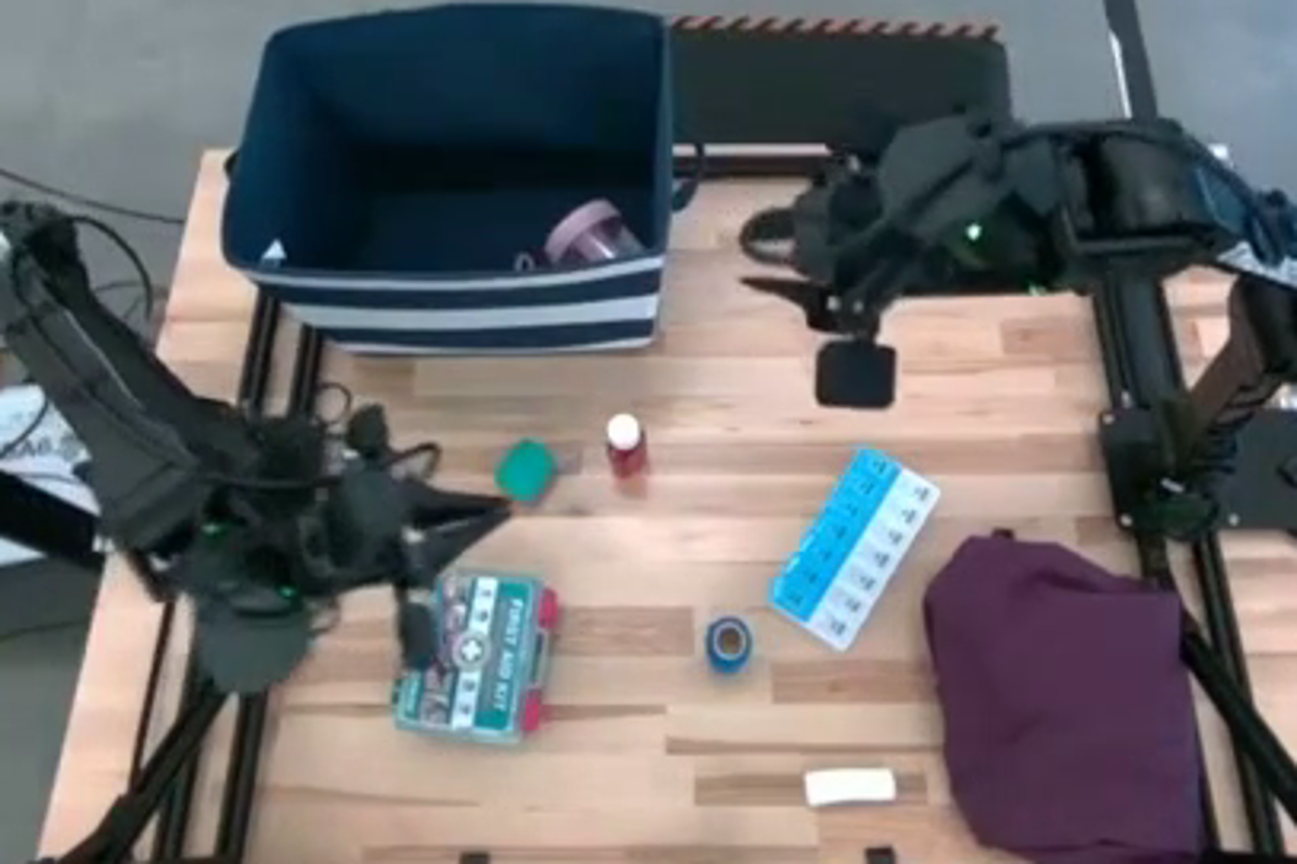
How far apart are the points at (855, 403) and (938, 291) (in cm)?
8.0
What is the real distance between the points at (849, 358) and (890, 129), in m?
0.15
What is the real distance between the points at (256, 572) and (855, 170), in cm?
43.5
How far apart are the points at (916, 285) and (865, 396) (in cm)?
7.1
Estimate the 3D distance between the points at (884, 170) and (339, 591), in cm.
45.4
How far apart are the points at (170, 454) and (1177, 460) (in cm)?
79.4
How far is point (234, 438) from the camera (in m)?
0.89
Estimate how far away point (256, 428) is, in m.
0.92
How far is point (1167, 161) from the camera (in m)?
0.50
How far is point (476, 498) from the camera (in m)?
0.74
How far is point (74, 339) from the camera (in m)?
0.66
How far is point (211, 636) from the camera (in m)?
0.58
